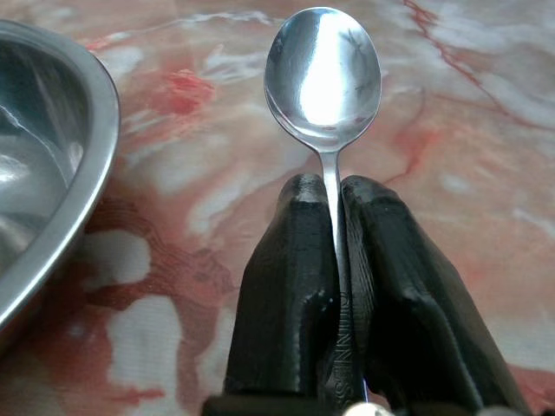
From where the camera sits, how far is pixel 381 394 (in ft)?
0.21

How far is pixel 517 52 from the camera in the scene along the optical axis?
0.728 feet

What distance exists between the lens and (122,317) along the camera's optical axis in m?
0.10

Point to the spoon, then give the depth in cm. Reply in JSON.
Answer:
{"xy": [323, 79], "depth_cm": 12.2}

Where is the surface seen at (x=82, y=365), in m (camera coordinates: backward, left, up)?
(-0.095, 0.053, -0.044)

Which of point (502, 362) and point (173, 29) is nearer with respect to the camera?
point (502, 362)

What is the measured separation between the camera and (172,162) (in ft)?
0.48

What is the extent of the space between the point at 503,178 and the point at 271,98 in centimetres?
10.0

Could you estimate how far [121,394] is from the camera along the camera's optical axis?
0.09m

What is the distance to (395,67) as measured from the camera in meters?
0.20

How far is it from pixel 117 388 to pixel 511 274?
12.2cm

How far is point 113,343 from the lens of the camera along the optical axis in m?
0.10

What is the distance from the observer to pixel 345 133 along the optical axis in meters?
0.12

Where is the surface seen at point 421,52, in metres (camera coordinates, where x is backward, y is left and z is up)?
(-0.218, -0.089, 0.095)

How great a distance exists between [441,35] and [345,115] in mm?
162

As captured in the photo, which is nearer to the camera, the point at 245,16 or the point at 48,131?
the point at 48,131

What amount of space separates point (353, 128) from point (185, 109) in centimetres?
8.4

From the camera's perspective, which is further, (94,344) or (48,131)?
(48,131)
